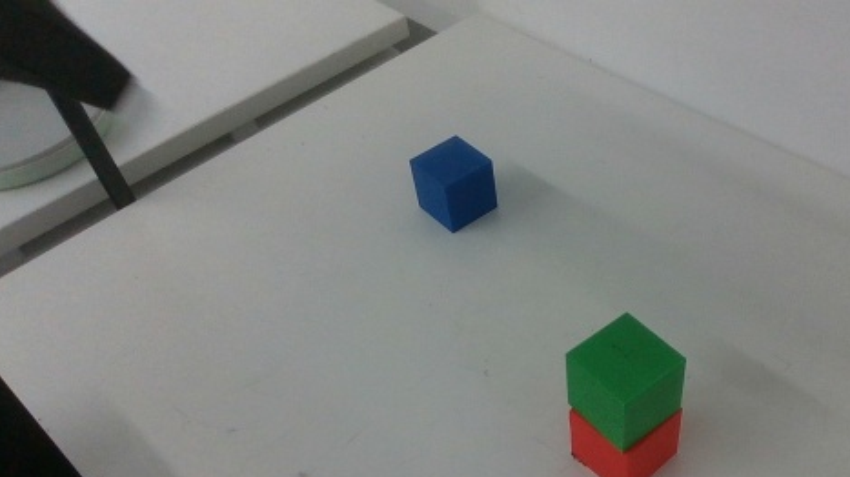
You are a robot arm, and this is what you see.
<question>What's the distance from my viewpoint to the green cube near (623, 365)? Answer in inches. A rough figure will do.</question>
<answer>18</answer>
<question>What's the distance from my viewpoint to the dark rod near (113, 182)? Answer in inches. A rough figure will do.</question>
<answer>29</answer>
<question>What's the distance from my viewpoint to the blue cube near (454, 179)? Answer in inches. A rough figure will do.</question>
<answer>26</answer>
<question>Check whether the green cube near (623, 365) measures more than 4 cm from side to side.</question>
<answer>yes</answer>
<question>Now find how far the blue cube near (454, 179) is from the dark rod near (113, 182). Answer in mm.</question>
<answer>312</answer>
